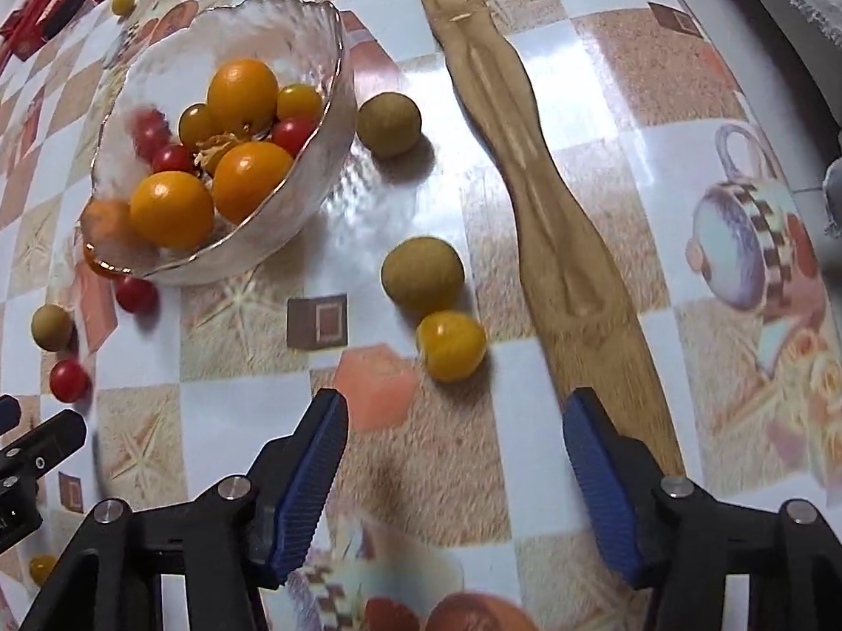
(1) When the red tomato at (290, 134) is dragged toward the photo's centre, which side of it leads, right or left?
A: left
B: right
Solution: B
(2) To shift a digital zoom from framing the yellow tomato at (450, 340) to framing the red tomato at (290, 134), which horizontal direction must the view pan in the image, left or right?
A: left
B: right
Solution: A
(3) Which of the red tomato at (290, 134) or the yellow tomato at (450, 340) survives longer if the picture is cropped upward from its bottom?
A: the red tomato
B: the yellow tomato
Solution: A
